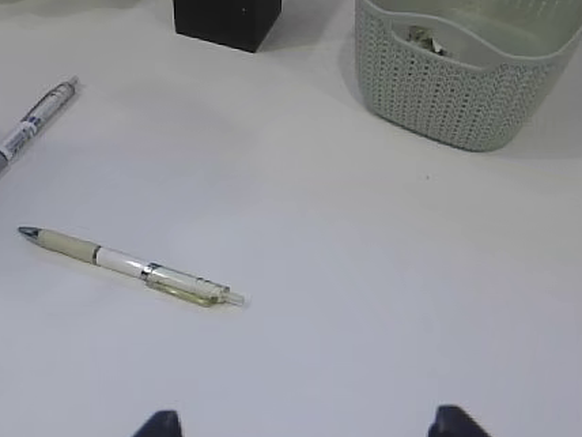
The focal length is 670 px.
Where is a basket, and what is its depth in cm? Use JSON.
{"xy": [457, 61], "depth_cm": 43.4}
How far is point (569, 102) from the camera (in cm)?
54.7
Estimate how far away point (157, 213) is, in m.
0.443
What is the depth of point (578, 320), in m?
0.415
